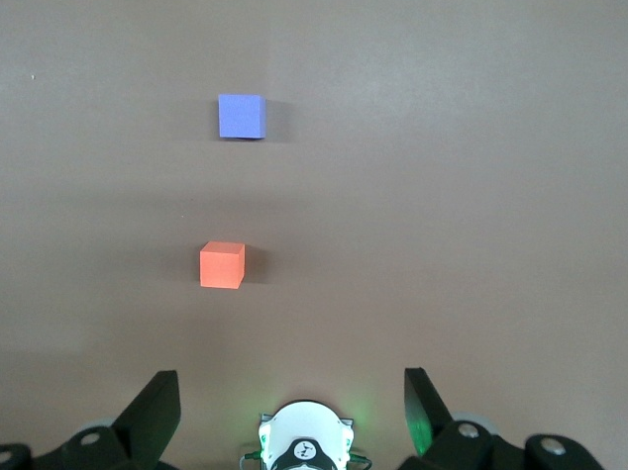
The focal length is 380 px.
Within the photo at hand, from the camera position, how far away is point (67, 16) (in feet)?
1.903

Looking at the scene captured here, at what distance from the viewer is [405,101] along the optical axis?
60.1cm

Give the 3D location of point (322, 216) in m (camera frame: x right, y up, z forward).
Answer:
(0.014, 0.032, 0.654)

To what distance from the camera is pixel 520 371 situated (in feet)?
2.382

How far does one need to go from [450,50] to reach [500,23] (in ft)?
0.268

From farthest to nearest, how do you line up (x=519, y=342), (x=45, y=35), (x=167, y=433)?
(x=519, y=342), (x=45, y=35), (x=167, y=433)

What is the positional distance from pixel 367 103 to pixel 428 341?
1.451 feet

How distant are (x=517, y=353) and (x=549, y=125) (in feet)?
1.367

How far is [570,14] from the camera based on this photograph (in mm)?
561

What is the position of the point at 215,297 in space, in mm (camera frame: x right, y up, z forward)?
(-180, -114, 700)

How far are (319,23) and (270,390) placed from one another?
65.6cm

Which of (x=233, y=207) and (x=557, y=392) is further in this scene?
(x=557, y=392)

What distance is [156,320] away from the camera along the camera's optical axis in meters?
0.716

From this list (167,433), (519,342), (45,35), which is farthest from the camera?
(519,342)

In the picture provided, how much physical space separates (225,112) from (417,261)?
40.0 cm

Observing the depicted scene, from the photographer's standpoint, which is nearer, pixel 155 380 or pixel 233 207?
pixel 155 380

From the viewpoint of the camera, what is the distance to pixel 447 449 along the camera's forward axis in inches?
3.80

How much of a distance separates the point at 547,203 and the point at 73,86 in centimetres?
79.7

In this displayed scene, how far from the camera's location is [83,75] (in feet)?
1.976

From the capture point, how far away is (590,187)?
62.9 cm

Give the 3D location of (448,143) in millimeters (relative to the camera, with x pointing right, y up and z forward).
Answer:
(217, 148, 617)

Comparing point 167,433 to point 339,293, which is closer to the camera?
point 167,433

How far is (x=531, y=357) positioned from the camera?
0.717 m
